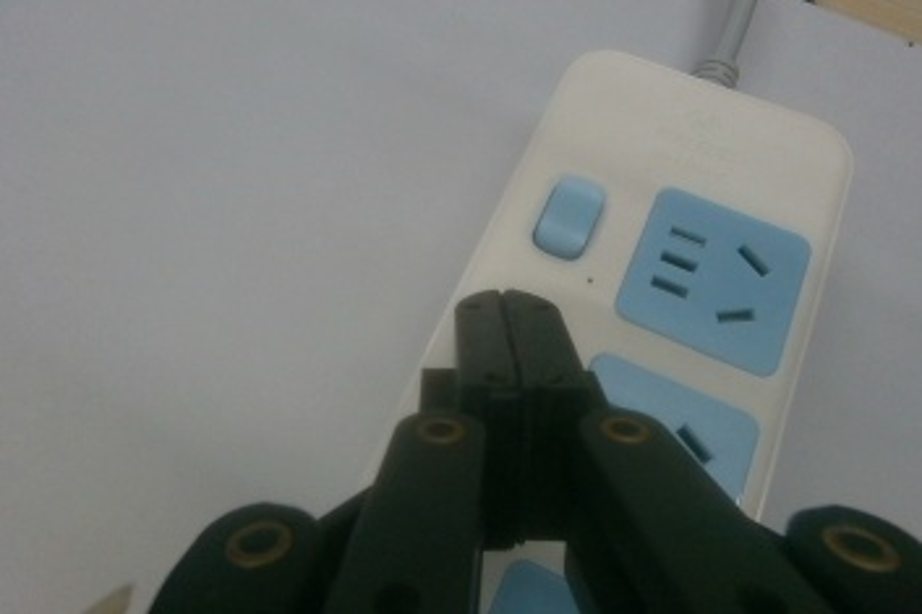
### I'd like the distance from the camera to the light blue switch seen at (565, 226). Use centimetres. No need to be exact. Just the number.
13

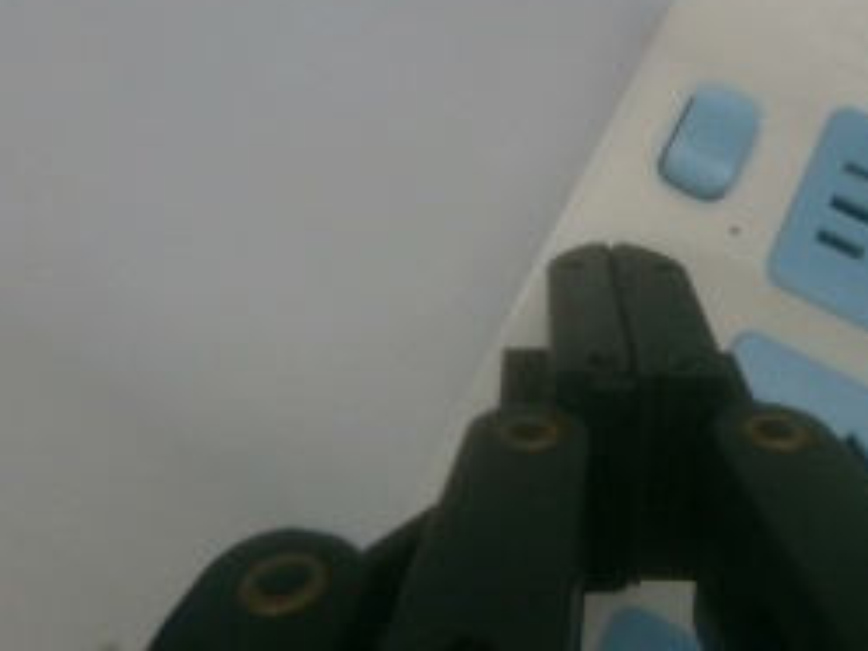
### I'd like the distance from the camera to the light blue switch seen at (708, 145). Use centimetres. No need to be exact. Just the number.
12

